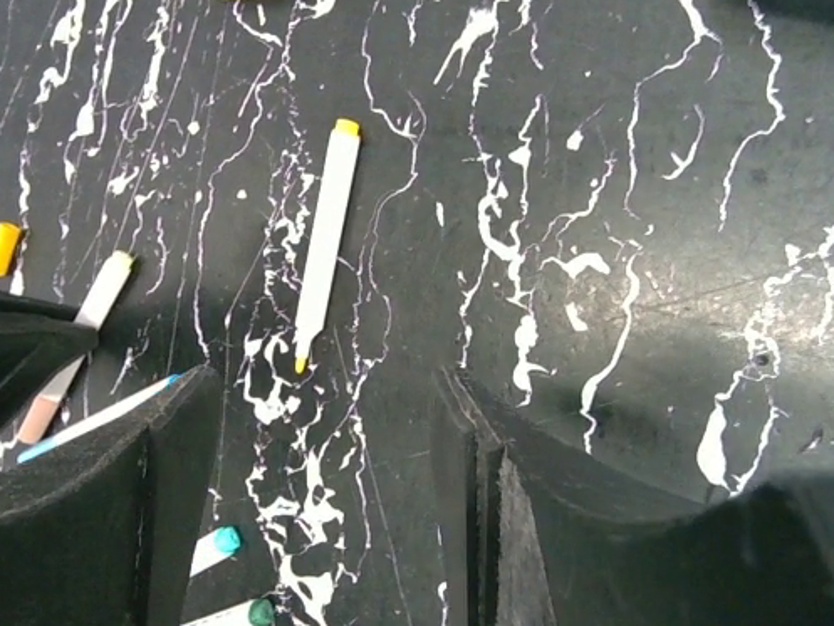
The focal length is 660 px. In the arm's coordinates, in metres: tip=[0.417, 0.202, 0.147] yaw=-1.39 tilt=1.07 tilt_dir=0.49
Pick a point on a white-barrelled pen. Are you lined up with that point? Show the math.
White-barrelled pen: pixel (341, 163)
Spot straight below the gripper: (487, 377)
Error right in the image ≈ -0.059 m
Error up in the image ≈ 0.092 m
Image right, in the arm's axes = (cos(yaw), sin(yaw)) = (cos(-1.39), sin(-1.39)) = (0.180, -0.984)
Image up, in the arm's axes = (-sin(yaw), cos(yaw)) = (0.984, 0.180)
Move = error right × image right + error up × image up = -0.059 × (0.180, -0.984) + 0.092 × (0.984, 0.180) = (0.080, 0.075) m
New position = tip + move = (0.417, 0.202) + (0.080, 0.075) = (0.497, 0.277) m
Distance to move = √(0.080² + 0.075²) = 0.110 m
Lined up (within 0.02 m)? 0.110 ≥ 0.02, so no
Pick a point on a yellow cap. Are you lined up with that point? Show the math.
Yellow cap: pixel (9, 234)
Spot straight below the gripper: (487, 377)
Error right in the image ≈ -0.279 m
Error up in the image ≈ 0.082 m
Image right, in the arm's axes = (cos(yaw), sin(yaw)) = (cos(-1.39), sin(-1.39)) = (0.180, -0.984)
Image up, in the arm's axes = (-sin(yaw), cos(yaw)) = (0.984, 0.180)
Move = error right × image right + error up × image up = -0.279 × (0.180, -0.984) + 0.082 × (0.984, 0.180) = (0.030, 0.289) m
New position = tip + move = (0.417, 0.202) + (0.030, 0.289) = (0.447, 0.491) m
Distance to move = √(0.030² + 0.289²) = 0.291 m
Lined up (within 0.02 m)? 0.291 ≥ 0.02, so no
